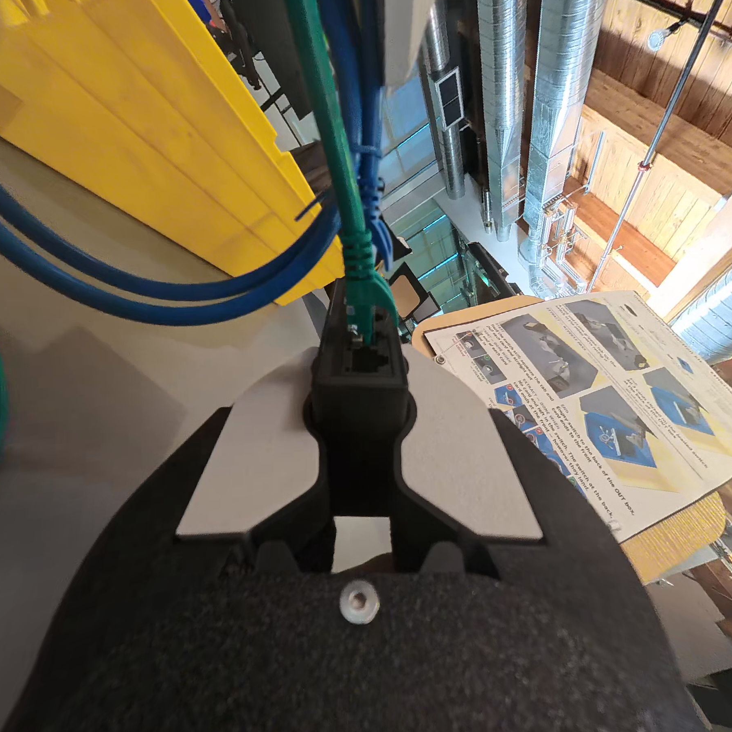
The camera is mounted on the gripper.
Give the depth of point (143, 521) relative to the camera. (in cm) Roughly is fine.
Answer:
Approx. 6 centimetres.
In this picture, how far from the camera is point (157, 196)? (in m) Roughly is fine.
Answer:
Approx. 0.22 metres.
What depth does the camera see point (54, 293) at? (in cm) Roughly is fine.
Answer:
Approx. 15 centimetres.
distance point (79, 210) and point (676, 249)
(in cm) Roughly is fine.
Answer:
Approx. 479 centimetres.
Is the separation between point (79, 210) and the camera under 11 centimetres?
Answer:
No.
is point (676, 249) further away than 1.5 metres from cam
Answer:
Yes.
